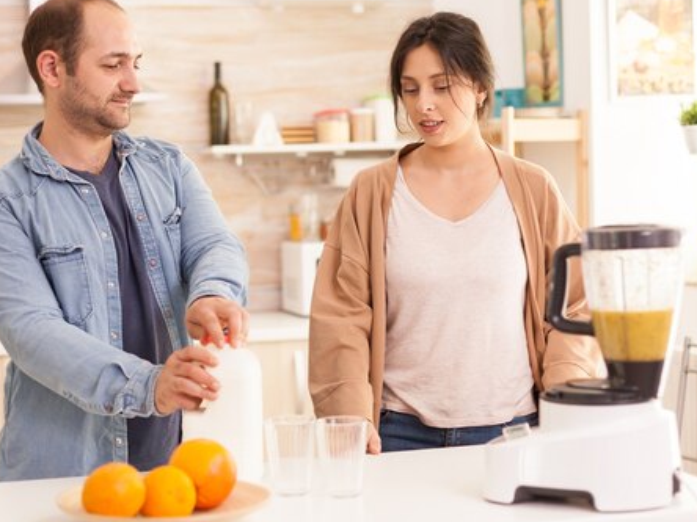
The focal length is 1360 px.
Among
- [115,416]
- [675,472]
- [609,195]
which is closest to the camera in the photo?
[675,472]

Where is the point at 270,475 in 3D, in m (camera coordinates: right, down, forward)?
(-0.11, 0.32, 2.00)

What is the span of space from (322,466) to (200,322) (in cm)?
30

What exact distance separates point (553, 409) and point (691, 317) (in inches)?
99.7

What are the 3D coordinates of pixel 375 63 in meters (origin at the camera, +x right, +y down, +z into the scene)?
(0.10, -0.72, 4.94)

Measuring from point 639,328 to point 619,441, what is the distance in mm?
166

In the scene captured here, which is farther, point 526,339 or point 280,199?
point 280,199

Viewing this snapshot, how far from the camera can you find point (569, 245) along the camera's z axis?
1.99 metres

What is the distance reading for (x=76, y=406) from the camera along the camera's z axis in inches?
89.1

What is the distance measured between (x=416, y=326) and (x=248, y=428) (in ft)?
2.15

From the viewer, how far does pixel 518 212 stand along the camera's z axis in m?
2.56

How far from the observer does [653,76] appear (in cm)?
435

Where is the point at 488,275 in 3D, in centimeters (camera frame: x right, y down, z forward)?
(26, 3, 253)

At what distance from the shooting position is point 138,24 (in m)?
4.69

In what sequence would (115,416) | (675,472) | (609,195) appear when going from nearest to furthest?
(675,472), (115,416), (609,195)

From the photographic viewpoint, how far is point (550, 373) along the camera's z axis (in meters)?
2.51

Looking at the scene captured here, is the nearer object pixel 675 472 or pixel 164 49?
pixel 675 472

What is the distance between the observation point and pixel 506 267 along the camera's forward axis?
8.32 feet

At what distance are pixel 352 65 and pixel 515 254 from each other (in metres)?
2.49

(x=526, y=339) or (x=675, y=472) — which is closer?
(x=675, y=472)

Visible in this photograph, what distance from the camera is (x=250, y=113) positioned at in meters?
4.73

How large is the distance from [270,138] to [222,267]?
2.44 metres

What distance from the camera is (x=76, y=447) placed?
2.25 metres
